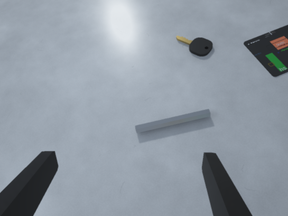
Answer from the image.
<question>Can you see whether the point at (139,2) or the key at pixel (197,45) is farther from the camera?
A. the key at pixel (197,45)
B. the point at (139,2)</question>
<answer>B</answer>
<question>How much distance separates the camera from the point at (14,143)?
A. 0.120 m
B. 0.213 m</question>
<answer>B</answer>
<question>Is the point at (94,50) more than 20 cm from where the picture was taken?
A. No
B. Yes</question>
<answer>B</answer>
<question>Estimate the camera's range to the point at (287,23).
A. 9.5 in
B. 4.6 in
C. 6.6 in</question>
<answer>A</answer>
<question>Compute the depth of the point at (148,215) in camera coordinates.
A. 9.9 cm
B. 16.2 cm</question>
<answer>B</answer>
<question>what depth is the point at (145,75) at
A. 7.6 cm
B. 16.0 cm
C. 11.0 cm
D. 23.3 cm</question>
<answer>D</answer>
